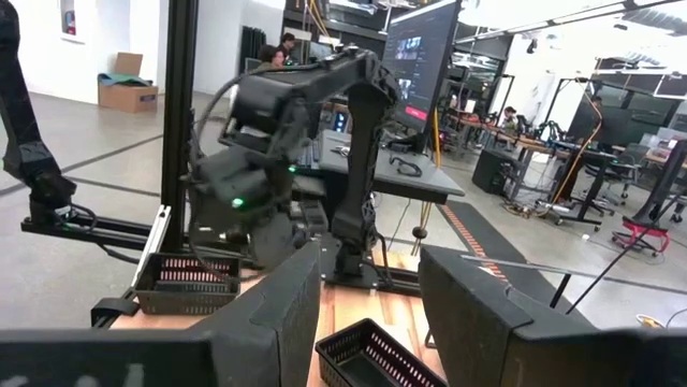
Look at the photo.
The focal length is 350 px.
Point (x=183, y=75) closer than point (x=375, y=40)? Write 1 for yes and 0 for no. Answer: 1
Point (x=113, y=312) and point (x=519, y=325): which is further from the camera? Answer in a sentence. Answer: Point (x=113, y=312) is the more distant one.
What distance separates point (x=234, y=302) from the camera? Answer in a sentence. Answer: Its depth is about 66 millimetres.
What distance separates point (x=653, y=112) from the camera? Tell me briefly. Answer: Depth: 4285 millimetres.
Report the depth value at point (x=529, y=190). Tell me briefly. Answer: 4342 millimetres.
